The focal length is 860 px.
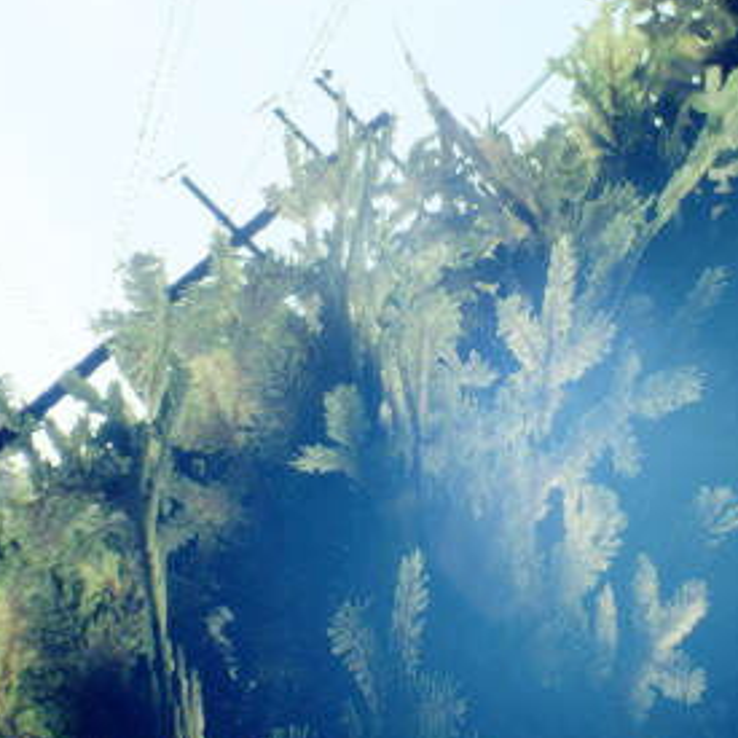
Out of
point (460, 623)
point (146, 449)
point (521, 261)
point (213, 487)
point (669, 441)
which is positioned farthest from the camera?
point (521, 261)

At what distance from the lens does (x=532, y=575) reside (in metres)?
1.56

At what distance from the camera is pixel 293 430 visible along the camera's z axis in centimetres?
194

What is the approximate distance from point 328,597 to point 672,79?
2.69m

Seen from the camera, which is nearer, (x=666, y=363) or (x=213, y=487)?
(x=666, y=363)

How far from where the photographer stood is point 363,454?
1.52 meters

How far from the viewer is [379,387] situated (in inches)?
66.4

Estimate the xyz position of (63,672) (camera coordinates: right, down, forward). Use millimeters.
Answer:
(-530, 530, 1635)

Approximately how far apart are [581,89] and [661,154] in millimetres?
551

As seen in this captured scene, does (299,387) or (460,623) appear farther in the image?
(299,387)

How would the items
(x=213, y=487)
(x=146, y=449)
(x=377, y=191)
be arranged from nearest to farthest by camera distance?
(x=146, y=449)
(x=213, y=487)
(x=377, y=191)

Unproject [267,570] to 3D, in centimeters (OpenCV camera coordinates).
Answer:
(-17, 36, 160)

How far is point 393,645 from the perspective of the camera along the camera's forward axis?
1.25m

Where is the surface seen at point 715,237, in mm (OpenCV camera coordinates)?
(1117, -425, 2628)

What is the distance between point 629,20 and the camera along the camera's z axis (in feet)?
9.64

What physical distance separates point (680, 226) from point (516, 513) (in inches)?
62.9

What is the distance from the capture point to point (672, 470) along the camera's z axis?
1667mm

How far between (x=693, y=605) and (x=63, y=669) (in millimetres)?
1100

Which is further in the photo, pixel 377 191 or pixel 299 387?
pixel 377 191

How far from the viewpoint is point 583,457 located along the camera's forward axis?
4.63 feet

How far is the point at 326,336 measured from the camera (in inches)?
77.1

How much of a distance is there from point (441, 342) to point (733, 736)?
988mm

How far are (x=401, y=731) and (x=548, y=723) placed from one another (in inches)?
26.2
